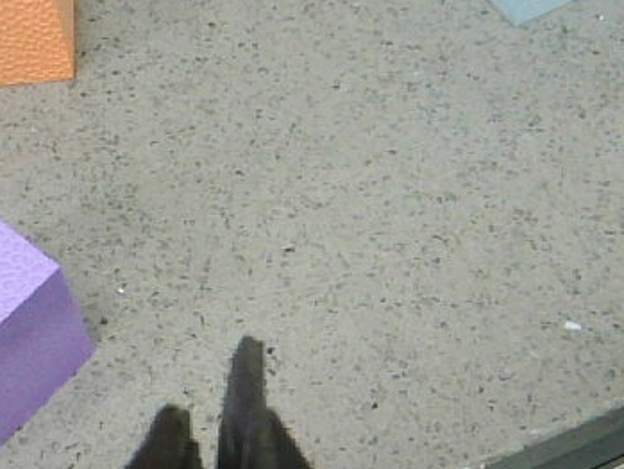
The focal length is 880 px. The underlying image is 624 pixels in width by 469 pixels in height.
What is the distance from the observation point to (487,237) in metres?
0.333

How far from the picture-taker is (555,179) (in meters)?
0.349

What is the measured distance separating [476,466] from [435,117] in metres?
0.143

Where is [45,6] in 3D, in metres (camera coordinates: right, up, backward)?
(-0.101, 0.087, -0.332)

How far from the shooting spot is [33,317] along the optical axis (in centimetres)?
25.3

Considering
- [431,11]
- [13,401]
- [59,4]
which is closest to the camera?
[13,401]

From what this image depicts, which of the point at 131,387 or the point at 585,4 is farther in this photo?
the point at 585,4

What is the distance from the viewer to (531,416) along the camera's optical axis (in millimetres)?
296

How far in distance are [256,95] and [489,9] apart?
11.1 cm

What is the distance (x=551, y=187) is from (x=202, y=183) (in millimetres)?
133

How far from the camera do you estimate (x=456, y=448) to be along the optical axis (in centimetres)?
28.9

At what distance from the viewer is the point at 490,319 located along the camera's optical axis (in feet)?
1.033

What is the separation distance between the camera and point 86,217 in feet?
1.085

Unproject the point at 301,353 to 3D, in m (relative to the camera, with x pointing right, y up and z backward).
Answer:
(-0.004, -0.041, -0.304)

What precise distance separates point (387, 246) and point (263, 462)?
0.792ft

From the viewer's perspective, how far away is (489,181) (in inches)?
13.69

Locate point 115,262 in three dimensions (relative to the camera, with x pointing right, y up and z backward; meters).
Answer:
(-0.073, -0.010, -0.320)

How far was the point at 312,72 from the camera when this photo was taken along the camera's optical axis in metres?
0.375

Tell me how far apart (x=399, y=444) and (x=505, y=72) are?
16.9 cm

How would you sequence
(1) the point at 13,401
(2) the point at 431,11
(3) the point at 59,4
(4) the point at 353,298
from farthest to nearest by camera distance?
(2) the point at 431,11 → (3) the point at 59,4 → (4) the point at 353,298 → (1) the point at 13,401

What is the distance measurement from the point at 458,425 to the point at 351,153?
0.381ft

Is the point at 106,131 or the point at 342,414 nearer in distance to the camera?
the point at 342,414

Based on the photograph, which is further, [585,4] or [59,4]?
[585,4]
